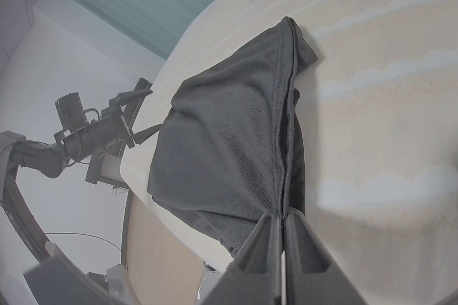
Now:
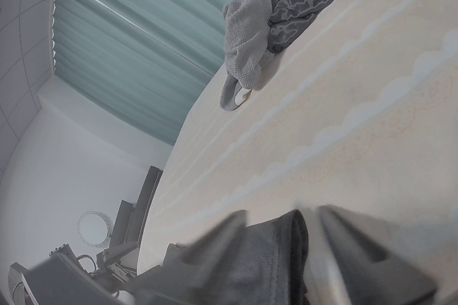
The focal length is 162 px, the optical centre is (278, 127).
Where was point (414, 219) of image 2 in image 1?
[371, 8]
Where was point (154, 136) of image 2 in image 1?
[147, 48]
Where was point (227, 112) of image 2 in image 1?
[252, 0]
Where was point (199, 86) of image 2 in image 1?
[205, 0]
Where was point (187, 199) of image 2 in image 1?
[201, 62]
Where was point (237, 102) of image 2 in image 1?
out of view
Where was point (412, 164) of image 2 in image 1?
out of view
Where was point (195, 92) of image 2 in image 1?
[200, 6]
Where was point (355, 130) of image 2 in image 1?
out of view
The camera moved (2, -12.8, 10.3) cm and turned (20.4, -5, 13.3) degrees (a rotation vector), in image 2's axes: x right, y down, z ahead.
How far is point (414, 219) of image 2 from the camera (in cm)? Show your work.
Match in image 1: (371, 8)
Lens distortion: too large to triangulate
Depth ≈ 5.2 cm
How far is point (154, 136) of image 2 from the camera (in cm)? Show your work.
Match in image 1: (147, 48)
Lens distortion: too large to triangulate
Depth ≈ 225.2 cm
